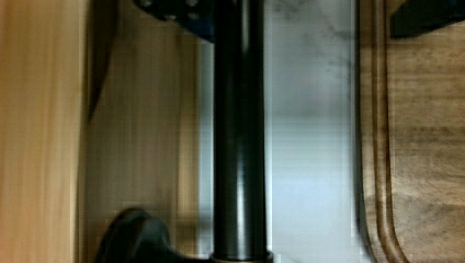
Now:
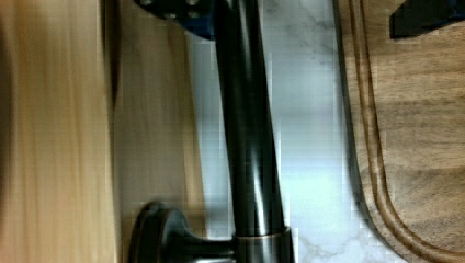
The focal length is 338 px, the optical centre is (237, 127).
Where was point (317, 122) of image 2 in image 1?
[325, 139]
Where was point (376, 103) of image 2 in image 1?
[390, 126]
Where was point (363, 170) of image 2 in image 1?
[368, 197]
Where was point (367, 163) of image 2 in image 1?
[374, 190]
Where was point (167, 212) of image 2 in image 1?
[143, 221]
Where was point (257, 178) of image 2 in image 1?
[240, 196]
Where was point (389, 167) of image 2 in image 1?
[397, 196]
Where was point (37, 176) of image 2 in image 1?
[4, 173]
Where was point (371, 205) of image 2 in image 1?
[373, 236]
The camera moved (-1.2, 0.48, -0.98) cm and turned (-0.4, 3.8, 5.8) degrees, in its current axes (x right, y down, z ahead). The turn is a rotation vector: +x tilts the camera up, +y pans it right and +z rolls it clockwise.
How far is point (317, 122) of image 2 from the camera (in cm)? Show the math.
Same point in image 1: (325, 139)
Lens distortion: small
With the camera's turn undone = (325, 139) rotated by (0.4, -3.8, -5.8) degrees = (302, 129)
Shift in x = 302 - 317 = -15 px
Pixels from centre = 302 - 237 = 65 px
Depth = (focal length · move right - pixels from centre · move ahead) / shift = (338 · (-1.2) - 65 · (-0.98)) / (-15) = (-405.6 - (-63.7)) / (-15) = -341.9 / (-15) = 22.8 cm
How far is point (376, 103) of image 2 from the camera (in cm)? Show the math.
Same point in image 1: (390, 126)
Lens distortion: small
With the camera's turn undone = (390, 126) rotated by (0.4, -3.8, -5.8) degrees = (363, 110)
Shift in x = 363 - 376 = -13 px
Pixels from centre = 363 - 237 = 126 px
Depth = (focal length · move right - pixels from centre · move ahead) / shift = (338 · (-1.2) - 126 · (-0.98)) / (-13) = (-405.6 - (-123.48)) / (-13) = -282.12 / (-13) = 21.7 cm
